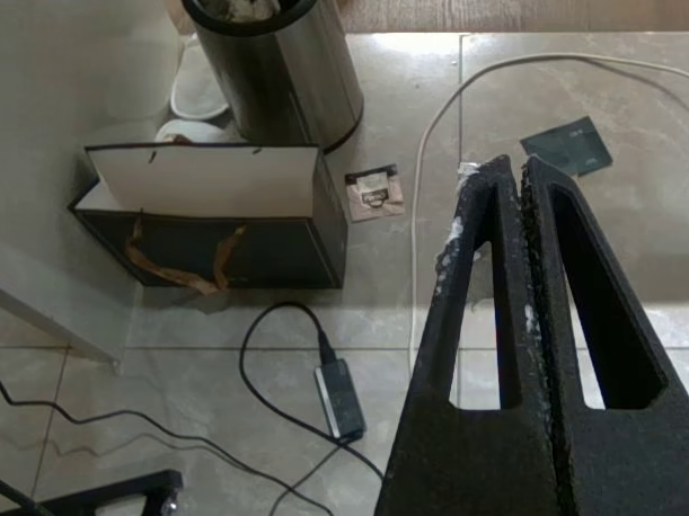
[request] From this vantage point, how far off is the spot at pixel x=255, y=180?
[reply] Approx. 99.3 cm.
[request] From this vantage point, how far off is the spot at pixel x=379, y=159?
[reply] Approx. 125.5 cm.
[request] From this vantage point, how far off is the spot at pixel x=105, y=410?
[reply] Approx. 114.3 cm.
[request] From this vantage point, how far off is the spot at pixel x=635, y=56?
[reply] Approx. 125.0 cm.
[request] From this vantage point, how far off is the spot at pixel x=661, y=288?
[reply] Approx. 107.9 cm.
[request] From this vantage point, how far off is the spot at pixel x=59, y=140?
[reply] Approx. 98.7 cm.
